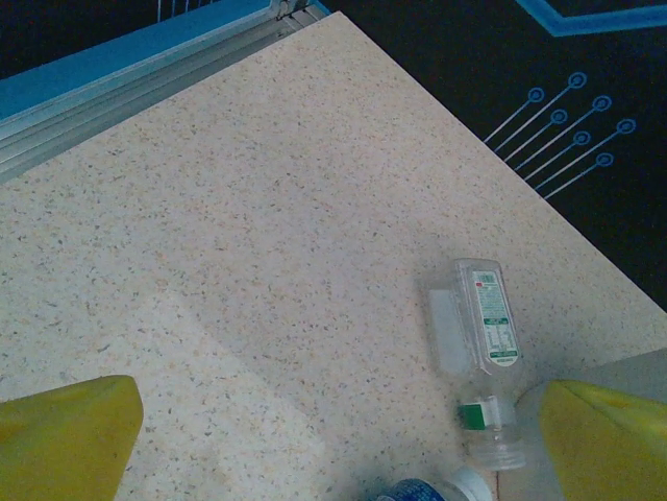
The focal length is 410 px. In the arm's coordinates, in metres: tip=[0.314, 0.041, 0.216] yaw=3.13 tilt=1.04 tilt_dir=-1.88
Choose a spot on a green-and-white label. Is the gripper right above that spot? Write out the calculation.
Green-and-white label: at (499, 335)
Spot straight below the gripper: (197, 443)
Gap right in the image: about 0.210 m
Gap up in the image: about 0.080 m
Image right, in the arm's axes = (cos(yaw), sin(yaw)) = (cos(3.13), sin(3.13)) = (-1.000, 0.012)
Image up, in the arm's axes = (-sin(yaw), cos(yaw)) = (-0.012, -1.000)
Move = gap right * image right + gap up * image up = 0.210 * (-1.000, 0.012) + 0.080 * (-0.012, -1.000) = (-0.211, -0.077) m
Target = tip + move = (0.314, 0.041) + (-0.211, -0.077) = (0.103, -0.036) m
Length of the move = sqrt((-0.211)^2 + (-0.077)^2) = 0.225 m
Lined up (within 0.02 m)? 0.225 >= 0.02, so no
